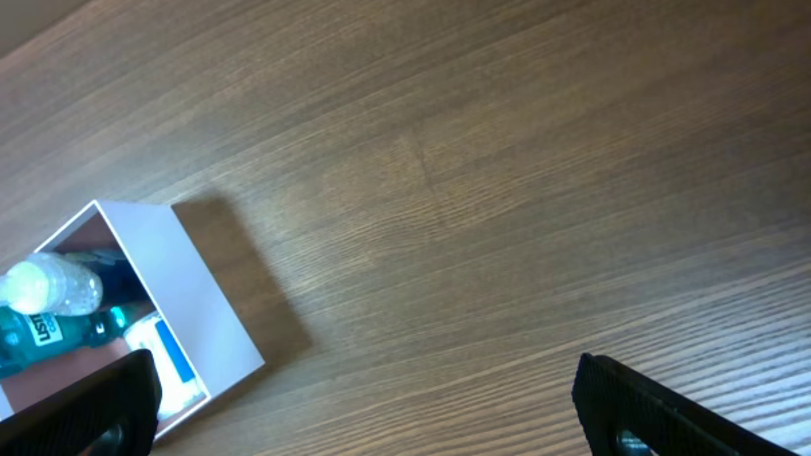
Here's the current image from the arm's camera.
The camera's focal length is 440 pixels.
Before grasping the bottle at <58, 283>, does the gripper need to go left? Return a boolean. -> true
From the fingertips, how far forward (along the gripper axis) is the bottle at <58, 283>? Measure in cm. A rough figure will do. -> 21
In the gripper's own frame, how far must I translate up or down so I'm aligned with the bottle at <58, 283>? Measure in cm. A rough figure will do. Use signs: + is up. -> -12
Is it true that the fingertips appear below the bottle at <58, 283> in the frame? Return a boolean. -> true
